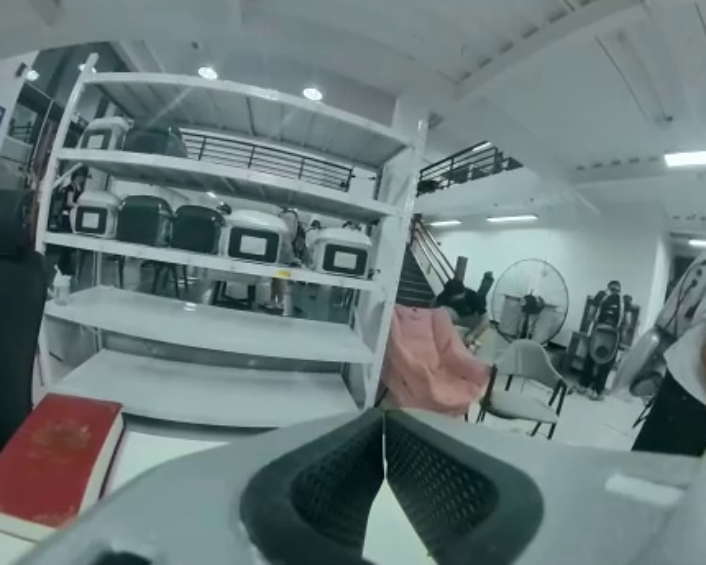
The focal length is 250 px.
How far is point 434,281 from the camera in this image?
537.7cm

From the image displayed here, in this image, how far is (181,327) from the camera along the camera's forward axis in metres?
1.217

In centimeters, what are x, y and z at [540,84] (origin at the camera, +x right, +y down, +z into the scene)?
(153.4, -172.1, 142.2)

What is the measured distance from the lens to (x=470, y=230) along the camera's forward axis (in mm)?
5795

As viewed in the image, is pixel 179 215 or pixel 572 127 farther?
pixel 572 127

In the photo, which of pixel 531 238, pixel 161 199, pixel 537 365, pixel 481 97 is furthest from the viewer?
pixel 531 238

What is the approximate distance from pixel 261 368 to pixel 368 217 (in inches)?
55.32

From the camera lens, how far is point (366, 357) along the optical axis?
140.3cm

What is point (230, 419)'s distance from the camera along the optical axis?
127.0 cm

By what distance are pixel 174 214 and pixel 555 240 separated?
5383 millimetres

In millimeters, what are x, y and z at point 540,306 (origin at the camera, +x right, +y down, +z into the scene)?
(1648, 206, 1817)

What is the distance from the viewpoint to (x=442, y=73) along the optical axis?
176.2 cm

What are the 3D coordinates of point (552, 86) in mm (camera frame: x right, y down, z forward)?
(1621, -1701, 1374)

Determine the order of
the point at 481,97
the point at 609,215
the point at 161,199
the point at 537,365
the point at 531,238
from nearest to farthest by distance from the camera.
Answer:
the point at 161,199
the point at 537,365
the point at 481,97
the point at 609,215
the point at 531,238

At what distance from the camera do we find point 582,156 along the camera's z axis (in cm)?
209.7

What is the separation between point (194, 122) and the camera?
55.12 inches

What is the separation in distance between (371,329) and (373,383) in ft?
1.142

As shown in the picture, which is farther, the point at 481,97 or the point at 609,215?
the point at 609,215

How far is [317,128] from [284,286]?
212.9cm

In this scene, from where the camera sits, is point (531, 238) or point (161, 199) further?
point (531, 238)

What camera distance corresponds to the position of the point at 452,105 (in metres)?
1.899

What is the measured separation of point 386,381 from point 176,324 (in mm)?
1378

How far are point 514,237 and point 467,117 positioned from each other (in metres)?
3.599
